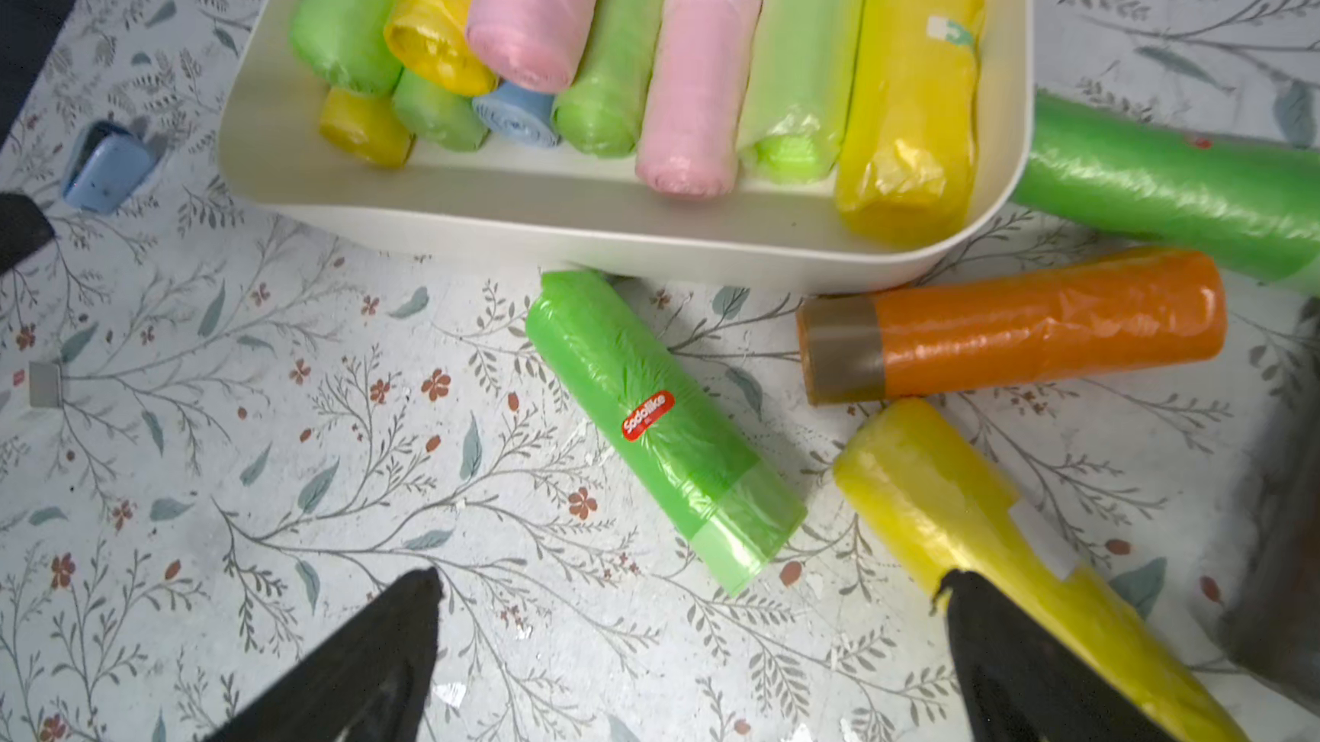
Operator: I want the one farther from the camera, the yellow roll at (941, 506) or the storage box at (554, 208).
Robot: The storage box
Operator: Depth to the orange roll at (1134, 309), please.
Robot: 7.3 in
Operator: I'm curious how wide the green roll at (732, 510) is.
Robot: 1.7 in
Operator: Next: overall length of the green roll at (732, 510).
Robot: 5.7 in
